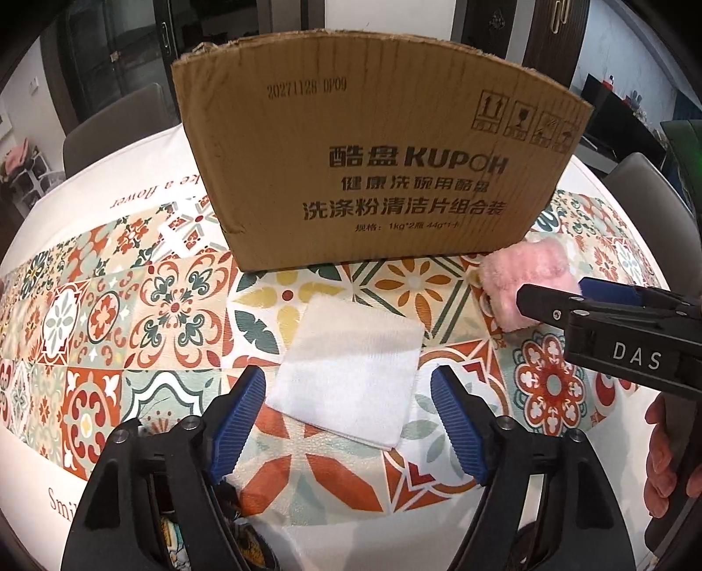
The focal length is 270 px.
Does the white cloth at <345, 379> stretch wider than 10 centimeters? No
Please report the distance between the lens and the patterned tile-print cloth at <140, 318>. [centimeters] Roughly 17.0 centimeters from the viewpoint.
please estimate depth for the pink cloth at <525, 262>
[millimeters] Depth: 137 millimeters.
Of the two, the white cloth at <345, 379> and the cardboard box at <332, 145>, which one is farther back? The white cloth is more distant.
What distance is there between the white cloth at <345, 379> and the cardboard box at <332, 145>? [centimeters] They're about 12.5 centimeters apart.
